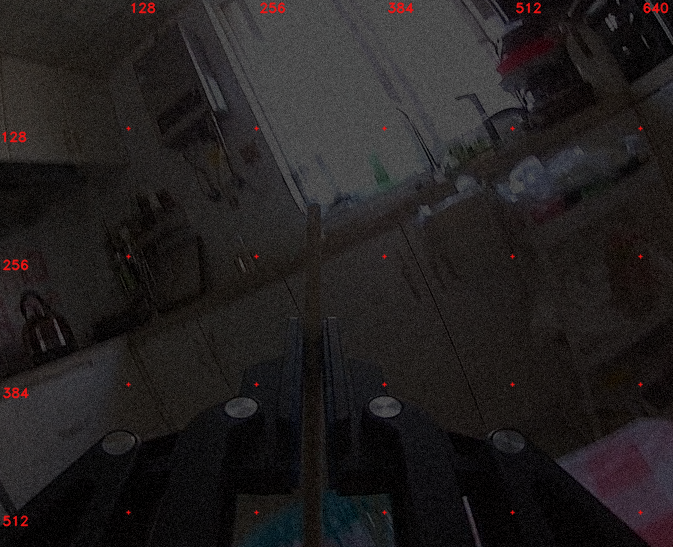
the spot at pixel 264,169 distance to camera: 169 cm.
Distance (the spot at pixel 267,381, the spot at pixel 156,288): 185 cm.
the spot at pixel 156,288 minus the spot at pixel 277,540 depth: 151 cm.
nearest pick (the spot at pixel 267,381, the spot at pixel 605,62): The spot at pixel 267,381.
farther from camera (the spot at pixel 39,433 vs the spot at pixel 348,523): The spot at pixel 39,433.
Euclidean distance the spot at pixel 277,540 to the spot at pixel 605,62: 130 cm.
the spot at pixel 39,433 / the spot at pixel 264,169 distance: 140 cm.
